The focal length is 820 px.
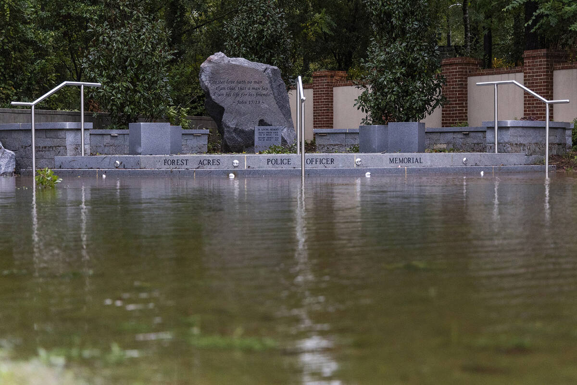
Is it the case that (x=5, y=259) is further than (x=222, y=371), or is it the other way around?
(x=5, y=259)

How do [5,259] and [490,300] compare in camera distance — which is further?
[5,259]

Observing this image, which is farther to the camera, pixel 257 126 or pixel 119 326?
pixel 257 126

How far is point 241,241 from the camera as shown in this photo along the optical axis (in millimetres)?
6453

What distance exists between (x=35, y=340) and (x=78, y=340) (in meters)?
0.19

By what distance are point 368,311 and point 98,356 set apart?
1309 mm

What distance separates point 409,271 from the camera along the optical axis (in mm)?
4926

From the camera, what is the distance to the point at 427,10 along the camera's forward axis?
22.5m

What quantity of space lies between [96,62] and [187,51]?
429 inches

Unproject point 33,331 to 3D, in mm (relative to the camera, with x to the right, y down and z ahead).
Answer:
(-1112, 607, 3572)

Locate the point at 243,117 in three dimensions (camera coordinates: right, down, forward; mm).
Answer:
(-1223, -2025, 22047)

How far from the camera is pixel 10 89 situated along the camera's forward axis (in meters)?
24.6

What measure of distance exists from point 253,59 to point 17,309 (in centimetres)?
2311

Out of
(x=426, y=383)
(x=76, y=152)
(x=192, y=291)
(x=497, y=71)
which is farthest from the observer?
(x=497, y=71)

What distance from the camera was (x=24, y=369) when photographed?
117 inches

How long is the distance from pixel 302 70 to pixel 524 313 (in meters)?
33.3

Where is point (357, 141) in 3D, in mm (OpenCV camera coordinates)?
(1976, -1456, 23297)

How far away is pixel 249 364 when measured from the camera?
3025 mm

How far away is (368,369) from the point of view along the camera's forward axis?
293 centimetres

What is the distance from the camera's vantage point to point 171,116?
23.6 m

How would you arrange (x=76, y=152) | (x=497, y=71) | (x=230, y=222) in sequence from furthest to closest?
(x=497, y=71), (x=76, y=152), (x=230, y=222)

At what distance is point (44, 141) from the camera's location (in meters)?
20.0

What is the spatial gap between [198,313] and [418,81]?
19052 millimetres
